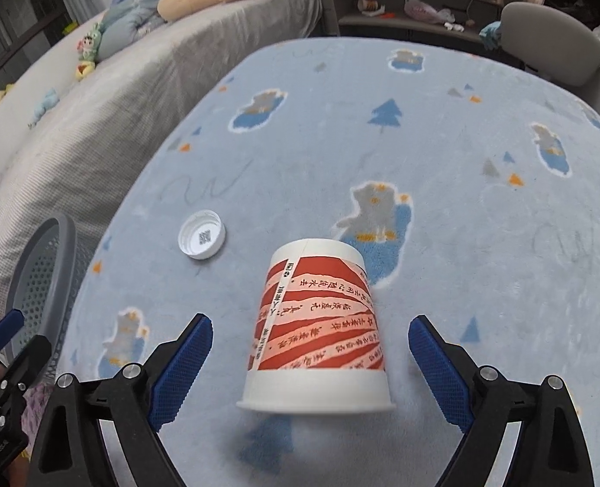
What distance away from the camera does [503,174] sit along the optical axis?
17.9 cm

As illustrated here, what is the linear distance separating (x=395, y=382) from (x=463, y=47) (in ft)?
3.886

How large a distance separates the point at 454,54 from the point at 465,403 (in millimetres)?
474

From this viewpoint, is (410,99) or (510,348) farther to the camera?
(410,99)

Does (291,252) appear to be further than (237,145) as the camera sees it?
No

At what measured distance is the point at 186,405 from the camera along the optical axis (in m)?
0.148

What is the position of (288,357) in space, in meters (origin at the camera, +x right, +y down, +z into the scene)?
(-0.005, 0.043, 0.095)

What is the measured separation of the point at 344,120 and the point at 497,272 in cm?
19.7

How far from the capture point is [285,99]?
285mm

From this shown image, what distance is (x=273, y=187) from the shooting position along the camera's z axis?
0.721 feet

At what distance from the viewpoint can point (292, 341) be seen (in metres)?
0.098

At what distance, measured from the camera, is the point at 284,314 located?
0.108m

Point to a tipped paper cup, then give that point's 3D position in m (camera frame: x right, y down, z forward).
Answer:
(317, 332), at (0.007, 0.034, 0.099)

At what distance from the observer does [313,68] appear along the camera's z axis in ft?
1.040

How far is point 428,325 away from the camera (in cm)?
10.1

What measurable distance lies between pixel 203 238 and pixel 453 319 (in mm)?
195

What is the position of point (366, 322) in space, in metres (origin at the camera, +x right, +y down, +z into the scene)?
(0.029, 0.034, 0.109)

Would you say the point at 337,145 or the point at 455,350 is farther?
the point at 337,145
